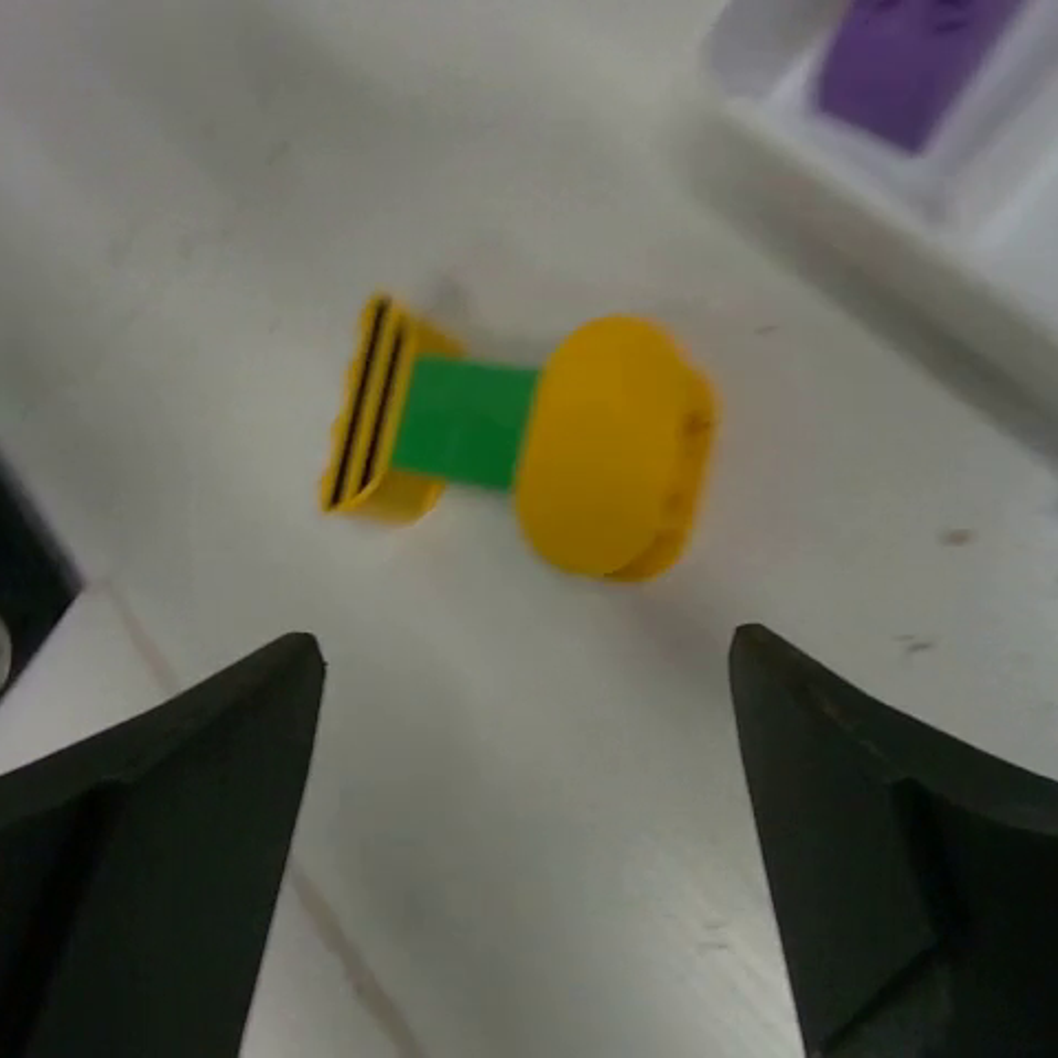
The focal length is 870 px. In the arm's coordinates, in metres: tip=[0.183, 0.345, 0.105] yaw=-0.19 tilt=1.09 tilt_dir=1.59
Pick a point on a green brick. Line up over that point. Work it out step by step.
Green brick: pixel (466, 408)
Going straight down, the gripper lands at: (656, 660)
Error right in the picture ~ -0.040 m
Error up in the picture ~ 0.063 m
Picture right, in the arm's axes = (cos(yaw), sin(yaw)) = (cos(-0.19), sin(-0.19)) = (0.982, -0.189)
Picture up, in the arm's axes = (-sin(yaw), cos(yaw)) = (0.189, 0.982)
Move = error right * picture right + error up * picture up = -0.040 * (0.982, -0.189) + 0.063 * (0.189, 0.982) = (-0.027, 0.069) m
Target = tip + move = (0.183, 0.345) + (-0.027, 0.069) = (0.156, 0.414) m
Length of the move = sqrt((-0.027)**2 + 0.069**2) = 0.074 m
Lined up before the move (within 0.02 m)? 0.074 >= 0.02, so no
